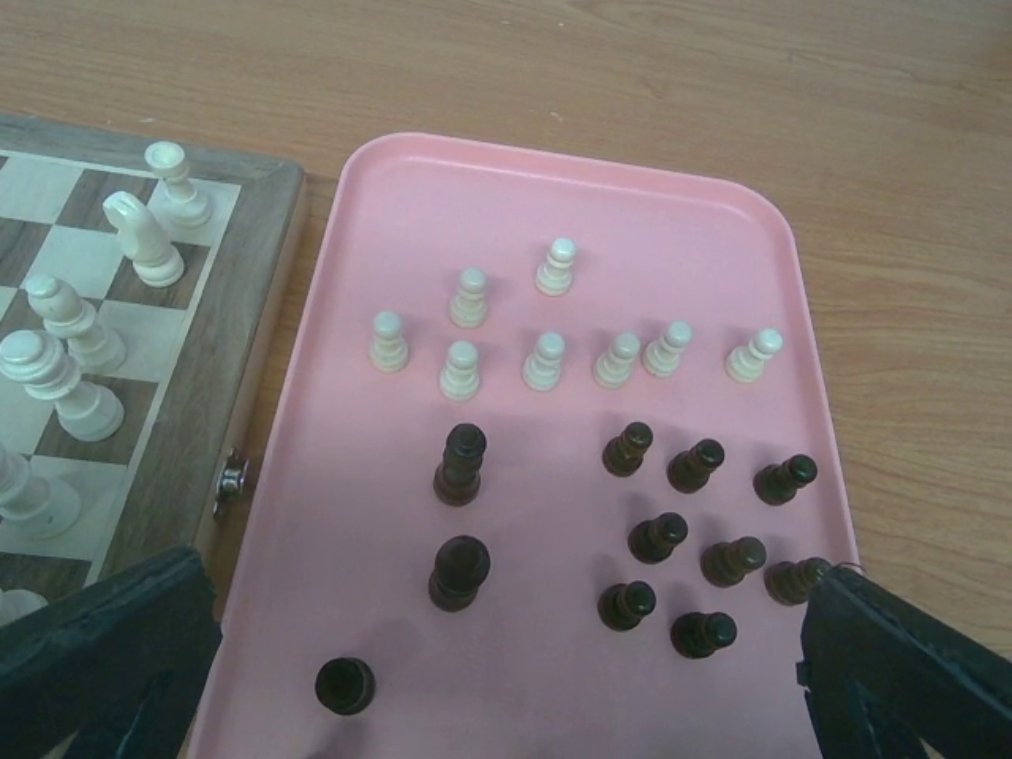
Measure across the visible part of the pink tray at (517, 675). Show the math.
True size: about 22.0 cm
Edges: (271, 439), (851, 530)
Size in pixels = sqrt((851 - 271)^2 + (530 - 439)^2) = 587 px
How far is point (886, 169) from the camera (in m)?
0.36
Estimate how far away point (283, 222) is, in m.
0.25
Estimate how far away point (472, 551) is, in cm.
17.5
